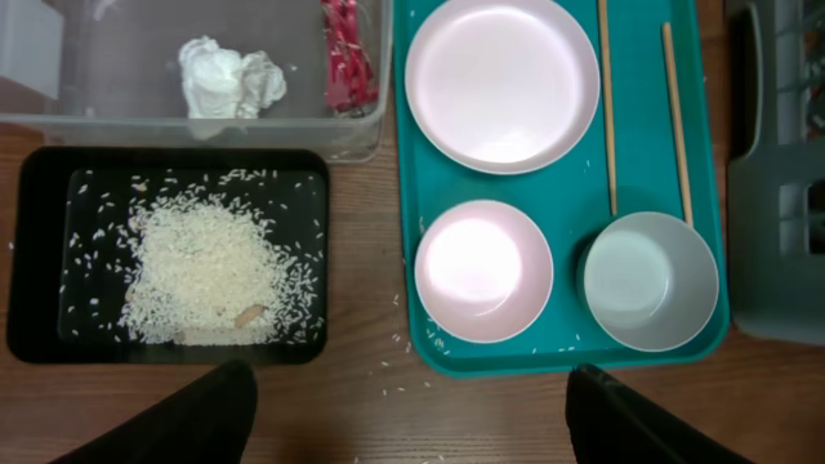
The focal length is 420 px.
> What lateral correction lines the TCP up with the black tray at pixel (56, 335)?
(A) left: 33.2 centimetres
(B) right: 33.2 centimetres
(A)
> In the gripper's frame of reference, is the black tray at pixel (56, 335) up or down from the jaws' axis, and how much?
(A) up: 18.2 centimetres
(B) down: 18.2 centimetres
(B)
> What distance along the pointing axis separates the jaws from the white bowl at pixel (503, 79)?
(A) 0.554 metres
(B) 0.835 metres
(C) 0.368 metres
(C)
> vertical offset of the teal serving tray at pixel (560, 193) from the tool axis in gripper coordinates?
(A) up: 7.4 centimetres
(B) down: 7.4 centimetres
(B)
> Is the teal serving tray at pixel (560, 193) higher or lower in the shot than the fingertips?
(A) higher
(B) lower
(A)
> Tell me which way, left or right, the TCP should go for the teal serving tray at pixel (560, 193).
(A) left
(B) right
(B)
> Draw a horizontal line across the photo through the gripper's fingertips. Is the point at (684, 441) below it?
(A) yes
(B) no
(A)
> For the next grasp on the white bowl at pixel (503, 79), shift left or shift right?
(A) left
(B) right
(B)
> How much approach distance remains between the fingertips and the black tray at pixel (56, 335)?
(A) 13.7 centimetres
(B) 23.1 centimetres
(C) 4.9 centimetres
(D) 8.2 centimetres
(B)
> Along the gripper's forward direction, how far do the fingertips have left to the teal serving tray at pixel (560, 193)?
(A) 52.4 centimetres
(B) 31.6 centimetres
(B)
